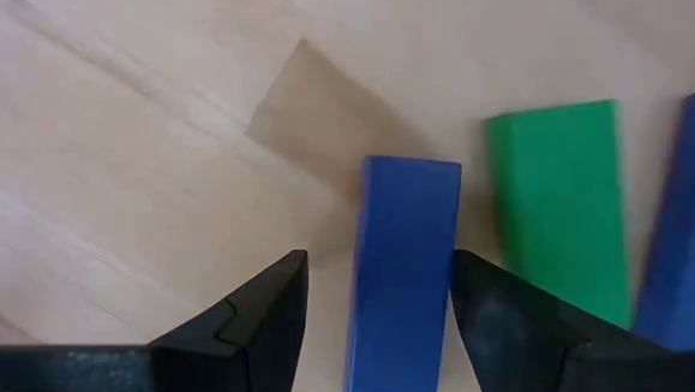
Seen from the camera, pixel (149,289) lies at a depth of 112 mm.
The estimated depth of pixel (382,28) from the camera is 108 mm.
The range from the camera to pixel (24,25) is 104 mm.
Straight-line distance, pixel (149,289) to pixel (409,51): 101 mm.
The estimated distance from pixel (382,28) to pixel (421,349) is 86 mm.
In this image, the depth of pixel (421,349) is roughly 98 mm.
